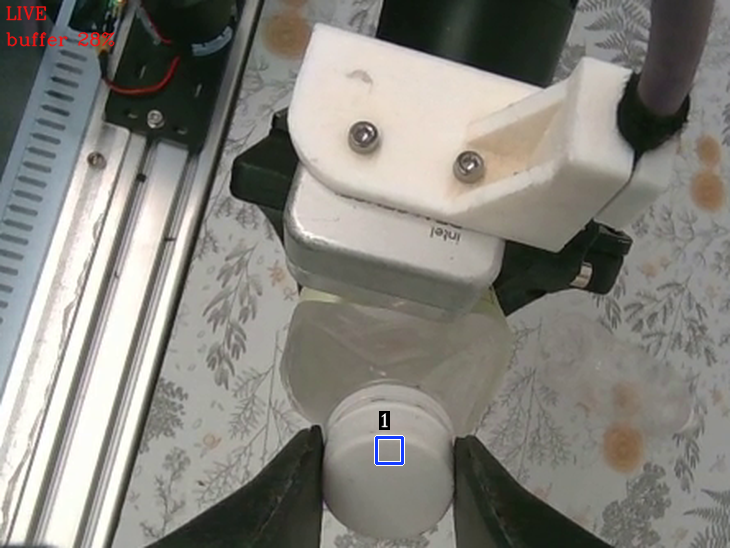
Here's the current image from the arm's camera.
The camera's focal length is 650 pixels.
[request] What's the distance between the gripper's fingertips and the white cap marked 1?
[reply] About 13 mm.
